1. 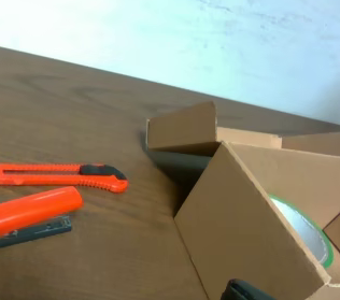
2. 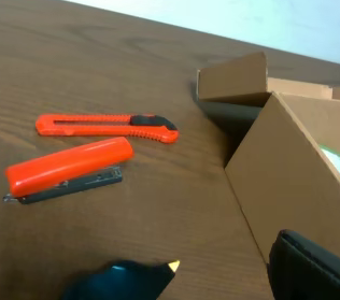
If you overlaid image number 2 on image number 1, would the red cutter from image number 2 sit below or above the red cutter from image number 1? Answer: Above.
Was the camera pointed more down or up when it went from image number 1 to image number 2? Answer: Down.
